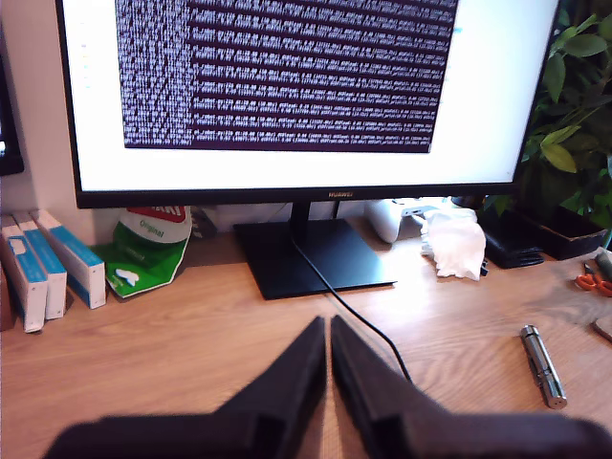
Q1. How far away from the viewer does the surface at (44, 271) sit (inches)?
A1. Its depth is about 16.8 in.

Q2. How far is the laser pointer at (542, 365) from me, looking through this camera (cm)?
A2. Depth: 45.2 cm.

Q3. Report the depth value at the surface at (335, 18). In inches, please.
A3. 16.8 in, roughly.

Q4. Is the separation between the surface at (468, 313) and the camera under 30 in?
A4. Yes

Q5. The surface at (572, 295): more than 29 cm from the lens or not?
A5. Yes

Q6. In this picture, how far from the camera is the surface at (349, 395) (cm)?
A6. I'd estimate 9.4 cm.

